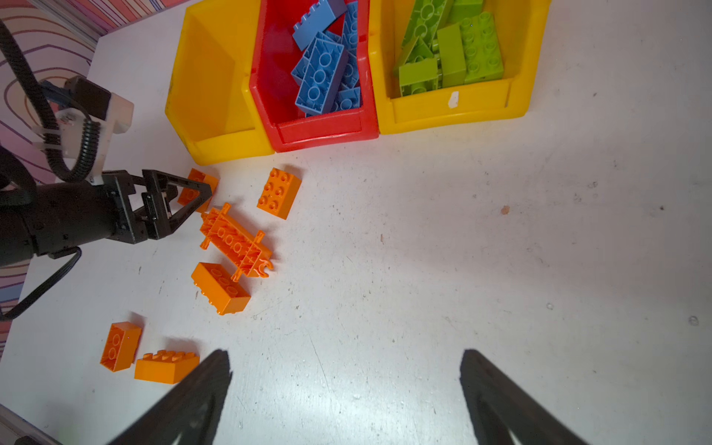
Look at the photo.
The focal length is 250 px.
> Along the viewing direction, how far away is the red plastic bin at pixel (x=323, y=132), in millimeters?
257 millimeters
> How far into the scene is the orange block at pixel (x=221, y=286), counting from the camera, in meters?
0.274 meters
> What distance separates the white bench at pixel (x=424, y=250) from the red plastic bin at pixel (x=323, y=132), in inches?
5.8 inches
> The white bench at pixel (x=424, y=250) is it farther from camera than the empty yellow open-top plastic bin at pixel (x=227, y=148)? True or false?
false
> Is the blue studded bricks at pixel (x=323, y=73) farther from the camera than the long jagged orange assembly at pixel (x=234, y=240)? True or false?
false
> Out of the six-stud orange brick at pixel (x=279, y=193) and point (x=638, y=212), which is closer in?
point (x=638, y=212)
